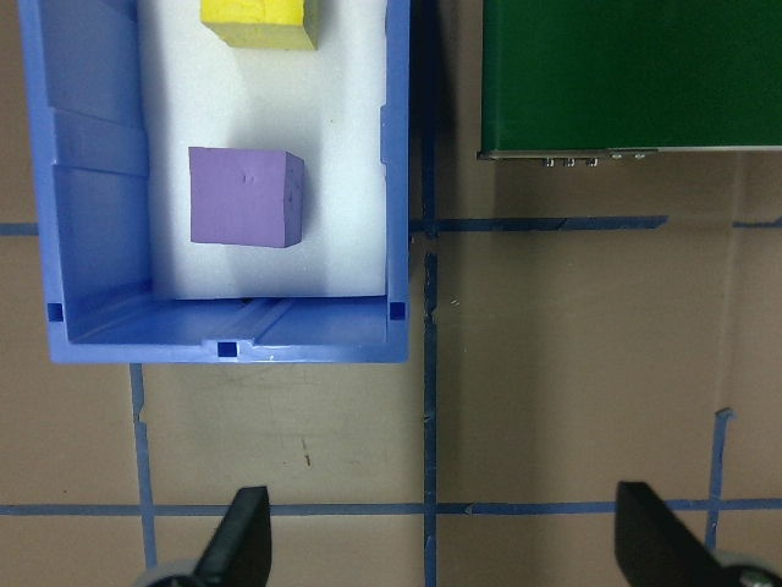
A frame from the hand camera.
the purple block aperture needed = 7.1 cm
